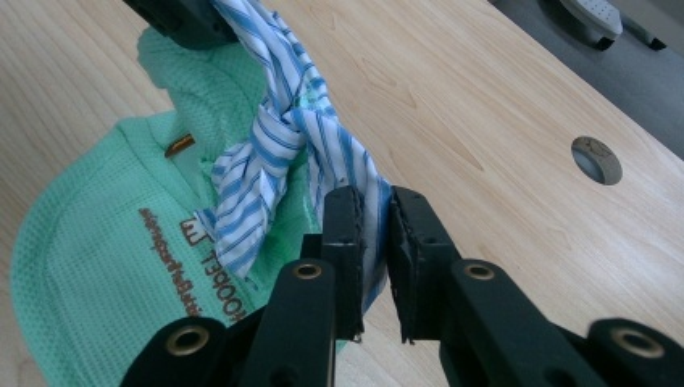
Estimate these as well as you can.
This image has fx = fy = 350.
| the point at [108, 107] or the point at [660, 186] nearer camera | point at [108, 107] |
| depth to the point at [81, 337] (inches) | 6.3 |
| real distance the point at [81, 337] to the point at [660, 186] (inches) | 16.8 |
| est. distance the point at [655, 186] to the point at [108, 107] (inches) | 16.8 |
| the point at [631, 126] camera distance (inches) | 12.9 |
| the point at [78, 229] camera depth (inches) | 7.1 |
| the point at [655, 186]/the point at [494, 271] closer to camera | point at [494, 271] |
| true distance the point at [78, 229] to the point at [631, 126] (inches) | 17.5 |
